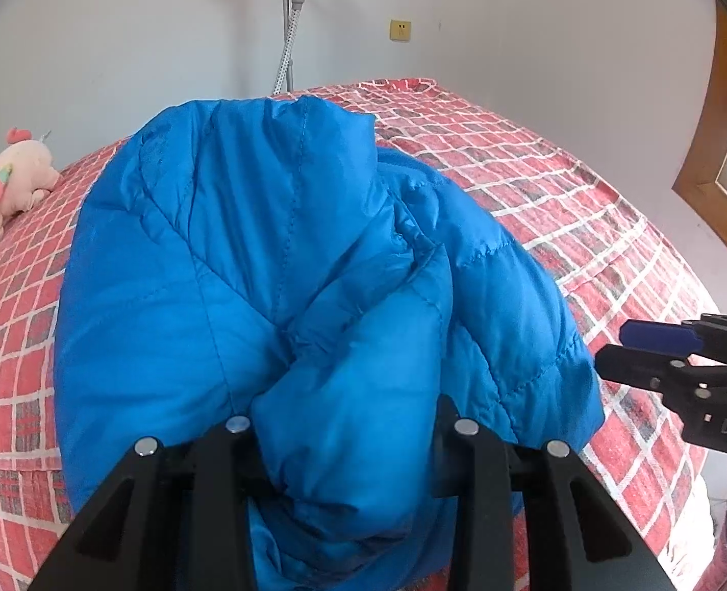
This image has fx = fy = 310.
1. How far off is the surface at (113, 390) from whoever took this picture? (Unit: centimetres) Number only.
8.5
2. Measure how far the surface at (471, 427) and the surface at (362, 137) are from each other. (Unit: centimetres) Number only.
12.0
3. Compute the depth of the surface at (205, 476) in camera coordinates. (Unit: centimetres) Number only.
5.5
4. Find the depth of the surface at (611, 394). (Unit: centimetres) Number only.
16.7
